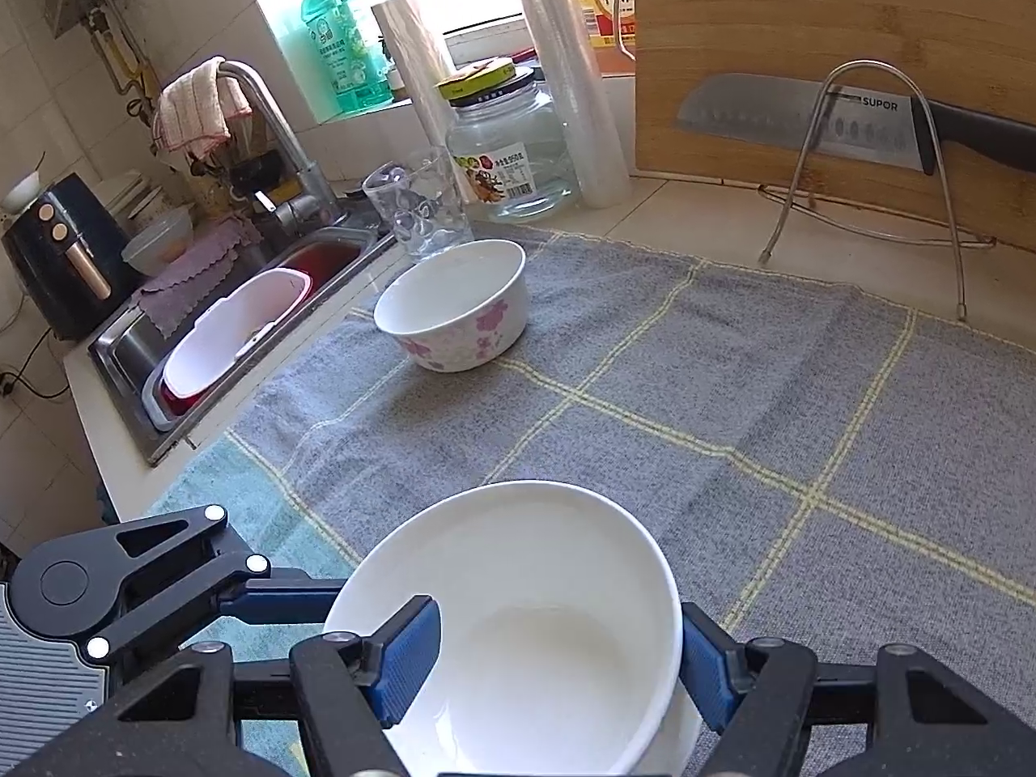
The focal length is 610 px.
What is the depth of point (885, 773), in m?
0.054
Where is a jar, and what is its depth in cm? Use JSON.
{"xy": [504, 142], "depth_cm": 48.7}
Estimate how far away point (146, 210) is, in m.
1.079
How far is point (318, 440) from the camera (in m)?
0.400
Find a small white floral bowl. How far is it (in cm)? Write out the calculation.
Location: (473, 320)
Opposite edges: (396, 340), (522, 277)
Size in pixels = √((522 - 396)² + (340 - 277)²) = 141 px
Real size ≈ 8.8 cm
Distance = focal length · real size / size in pixels = 610 · 8.8 / 141 = 38.1 cm
